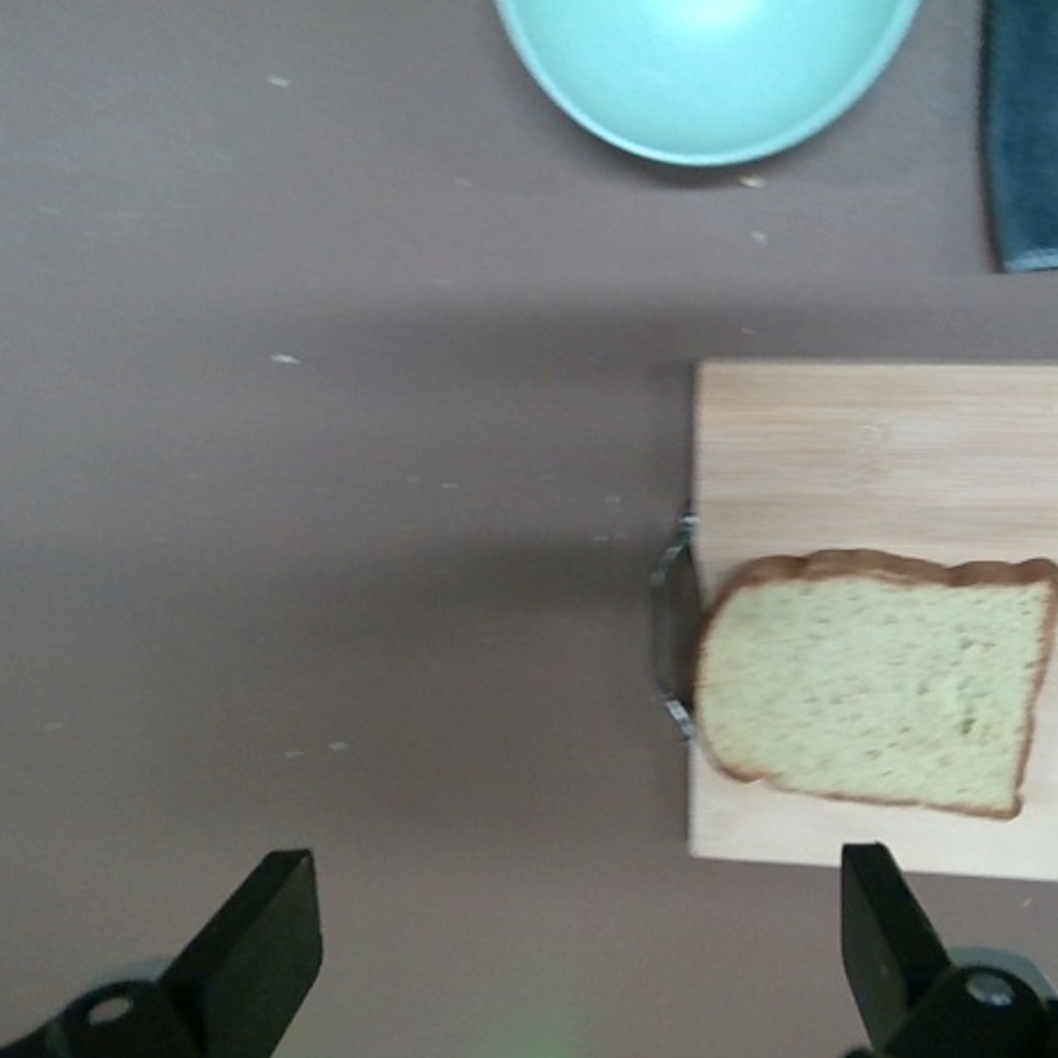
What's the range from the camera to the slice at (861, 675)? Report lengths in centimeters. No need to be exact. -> 37 cm
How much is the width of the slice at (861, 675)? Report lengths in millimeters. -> 140 mm
